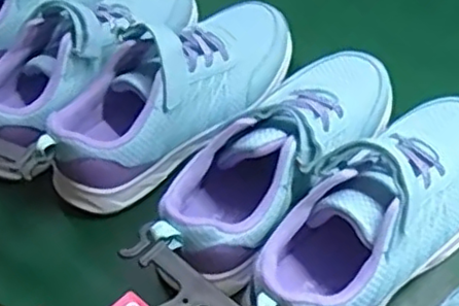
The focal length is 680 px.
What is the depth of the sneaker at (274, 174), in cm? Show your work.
Opposite edges: (372, 56), (188, 262)
Actual size parallel to the image plane: about 20.1 cm
Size in the image = sqrt((372 - 188)^2 + (262 - 56)^2) = 276 px
Distance from the camera = focal length * actual size / size in the image = 680 * 20.1 / 276 = 49.5 cm
